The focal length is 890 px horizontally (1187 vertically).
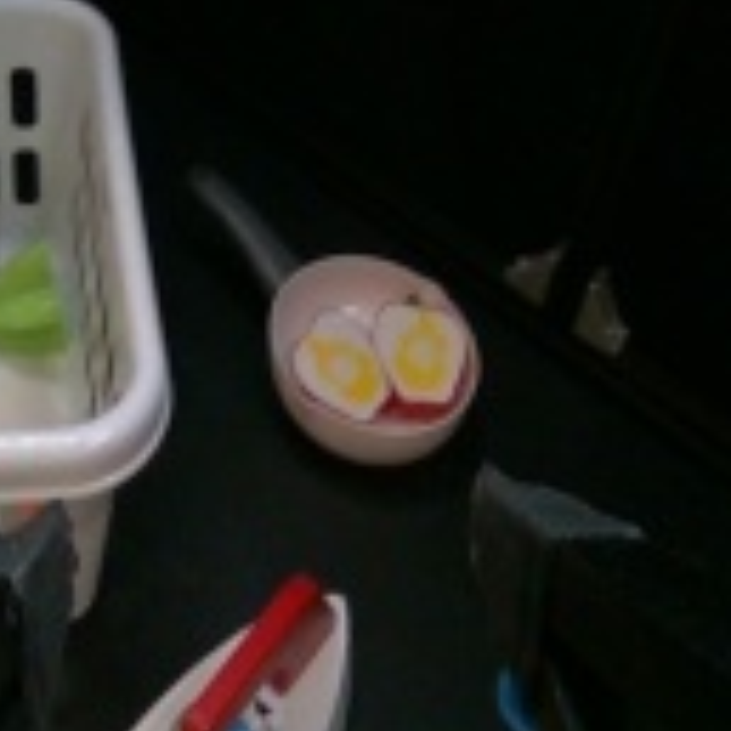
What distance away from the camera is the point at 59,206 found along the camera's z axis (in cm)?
53.8

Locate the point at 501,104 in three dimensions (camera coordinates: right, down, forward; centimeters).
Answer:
(8.5, -12.6, 60.0)

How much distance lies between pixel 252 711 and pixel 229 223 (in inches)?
11.15

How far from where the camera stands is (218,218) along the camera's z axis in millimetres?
566

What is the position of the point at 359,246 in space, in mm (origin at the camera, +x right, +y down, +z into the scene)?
(-6, -61, 622)

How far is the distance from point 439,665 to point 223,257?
26.3cm

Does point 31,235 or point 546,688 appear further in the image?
point 31,235

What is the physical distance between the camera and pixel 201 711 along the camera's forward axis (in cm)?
32.1

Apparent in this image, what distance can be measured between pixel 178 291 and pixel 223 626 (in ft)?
0.657

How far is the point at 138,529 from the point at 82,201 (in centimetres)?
16.3

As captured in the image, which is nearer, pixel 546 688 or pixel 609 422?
pixel 546 688

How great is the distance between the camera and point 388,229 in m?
0.643

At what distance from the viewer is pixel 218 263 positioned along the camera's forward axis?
0.578 metres

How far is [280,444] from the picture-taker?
1.596 ft

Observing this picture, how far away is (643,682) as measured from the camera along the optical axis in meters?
0.102

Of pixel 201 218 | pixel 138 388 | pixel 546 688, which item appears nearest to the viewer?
pixel 546 688

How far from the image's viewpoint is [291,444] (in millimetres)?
488
